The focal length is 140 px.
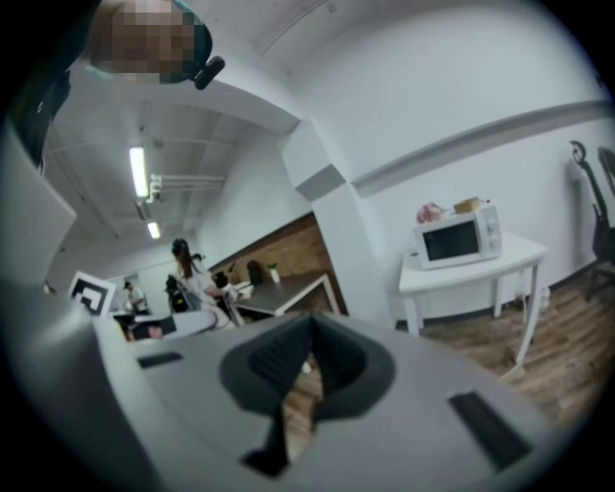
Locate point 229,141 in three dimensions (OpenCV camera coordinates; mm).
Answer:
(-1385, -1635, 1922)

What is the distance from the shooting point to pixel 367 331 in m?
0.075

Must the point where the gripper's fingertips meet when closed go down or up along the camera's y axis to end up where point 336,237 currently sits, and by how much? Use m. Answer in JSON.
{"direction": "up", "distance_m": 0.073}

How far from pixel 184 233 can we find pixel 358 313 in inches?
241.29

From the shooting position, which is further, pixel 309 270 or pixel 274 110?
pixel 309 270

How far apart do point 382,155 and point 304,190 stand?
69.7 cm

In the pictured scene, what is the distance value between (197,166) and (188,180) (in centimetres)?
36.7

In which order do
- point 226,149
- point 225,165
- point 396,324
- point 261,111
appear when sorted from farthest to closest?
point 225,165 > point 226,149 > point 396,324 > point 261,111

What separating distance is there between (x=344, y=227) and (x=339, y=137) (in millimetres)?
767

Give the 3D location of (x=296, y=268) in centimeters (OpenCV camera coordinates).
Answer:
(-21.6, 38.3, 190.1)

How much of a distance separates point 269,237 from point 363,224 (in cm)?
147.1

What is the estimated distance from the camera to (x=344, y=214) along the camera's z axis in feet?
3.795

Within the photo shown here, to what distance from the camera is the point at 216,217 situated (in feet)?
9.575

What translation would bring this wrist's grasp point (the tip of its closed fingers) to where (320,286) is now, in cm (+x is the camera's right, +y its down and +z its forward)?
(10.5, 52.5, 162.0)

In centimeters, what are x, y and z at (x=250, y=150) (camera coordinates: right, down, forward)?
(-91.7, -132.2, 182.5)

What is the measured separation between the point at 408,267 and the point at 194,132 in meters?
2.998

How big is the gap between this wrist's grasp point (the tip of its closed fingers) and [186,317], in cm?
14.2

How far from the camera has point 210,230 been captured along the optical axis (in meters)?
3.300

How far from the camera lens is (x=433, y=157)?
80.7cm

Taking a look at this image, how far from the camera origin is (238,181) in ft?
6.948

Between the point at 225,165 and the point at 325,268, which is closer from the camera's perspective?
the point at 325,268

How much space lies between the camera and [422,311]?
105.2 centimetres

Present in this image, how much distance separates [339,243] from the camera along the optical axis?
4.059ft

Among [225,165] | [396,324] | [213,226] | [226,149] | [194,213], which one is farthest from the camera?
[194,213]

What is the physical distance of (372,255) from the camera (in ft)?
3.557

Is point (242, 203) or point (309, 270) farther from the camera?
point (242, 203)

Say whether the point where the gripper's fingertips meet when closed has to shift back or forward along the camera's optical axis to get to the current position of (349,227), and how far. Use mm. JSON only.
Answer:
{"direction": "forward", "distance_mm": 1047}
